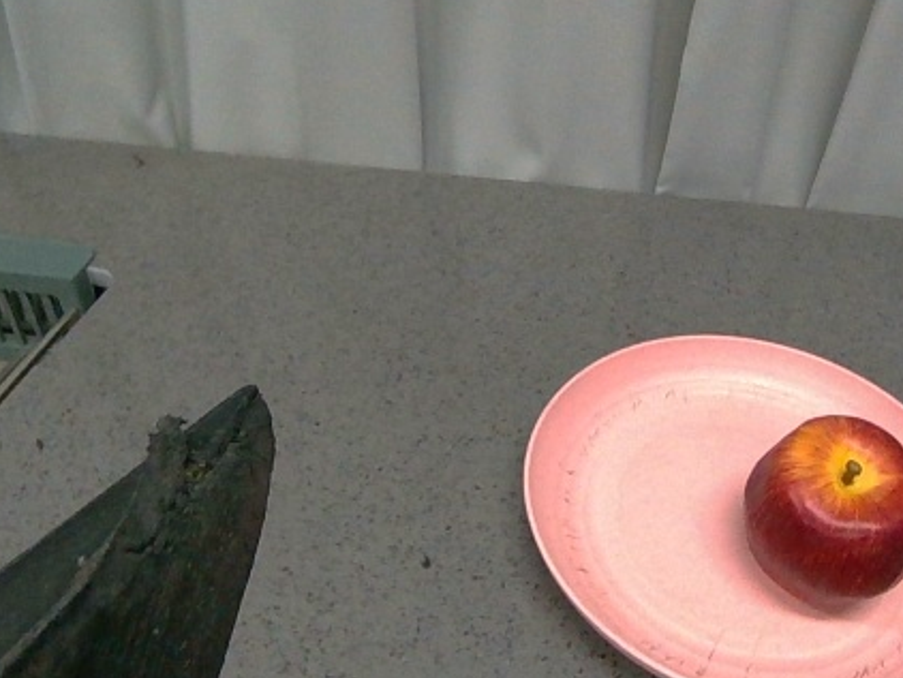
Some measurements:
approach-axis distance from the fingertips to the apple (mm) = 180
lateral move to align with the apple (mm) = right by 115
